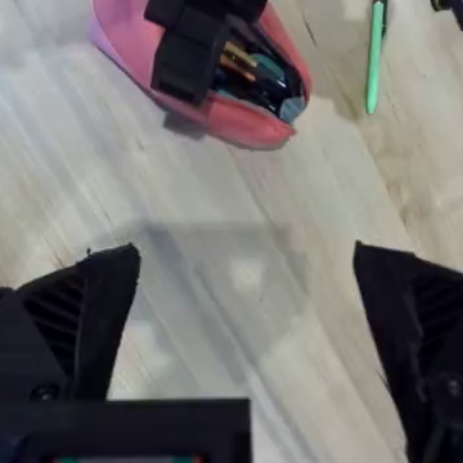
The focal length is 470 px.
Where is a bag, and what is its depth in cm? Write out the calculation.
Pixel: (225, 108)
Edge pixels: (129, 74), (309, 74)
Apparent span = 309 - 129 = 180 px
Real span: about 17.0 cm
Distance = focal length * real span / apparent span = 470 * 17.0 / 180 = 44.4 cm
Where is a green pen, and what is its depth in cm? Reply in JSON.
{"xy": [373, 45], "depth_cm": 49.6}
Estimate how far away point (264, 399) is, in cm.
51.4
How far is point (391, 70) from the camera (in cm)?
50.9
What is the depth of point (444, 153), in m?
0.529
